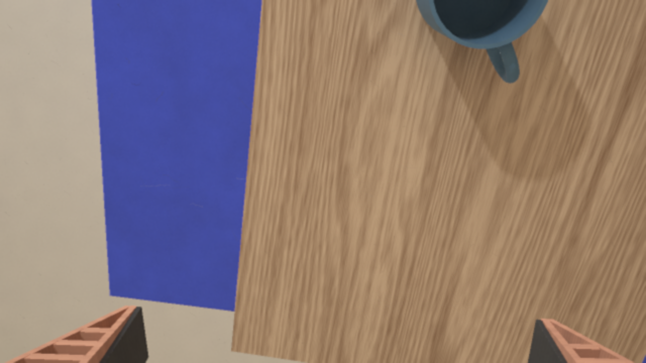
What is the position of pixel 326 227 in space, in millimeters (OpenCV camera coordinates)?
(4, 46, 486)

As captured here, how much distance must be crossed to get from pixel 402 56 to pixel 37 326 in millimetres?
1653

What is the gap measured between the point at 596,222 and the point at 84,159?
4.265ft

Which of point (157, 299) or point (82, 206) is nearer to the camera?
point (157, 299)

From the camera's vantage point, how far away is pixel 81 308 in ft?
5.14

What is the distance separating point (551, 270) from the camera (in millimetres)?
491

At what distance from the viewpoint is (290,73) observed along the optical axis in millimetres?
432

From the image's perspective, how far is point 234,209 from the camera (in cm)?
48.5

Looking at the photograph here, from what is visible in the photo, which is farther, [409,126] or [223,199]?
[223,199]

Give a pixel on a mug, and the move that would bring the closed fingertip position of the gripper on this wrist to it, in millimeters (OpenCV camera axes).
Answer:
(486, 26), offset (131, -172, 267)

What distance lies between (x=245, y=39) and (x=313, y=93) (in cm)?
7.4

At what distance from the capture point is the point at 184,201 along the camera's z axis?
48.5 cm

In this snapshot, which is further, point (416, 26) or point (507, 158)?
point (507, 158)

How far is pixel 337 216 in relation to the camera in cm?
48.1

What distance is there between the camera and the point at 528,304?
507 mm

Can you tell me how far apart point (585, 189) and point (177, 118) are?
15.18 inches

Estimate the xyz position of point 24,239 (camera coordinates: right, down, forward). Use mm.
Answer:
(-901, 175, 1481)

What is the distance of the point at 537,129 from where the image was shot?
0.44m
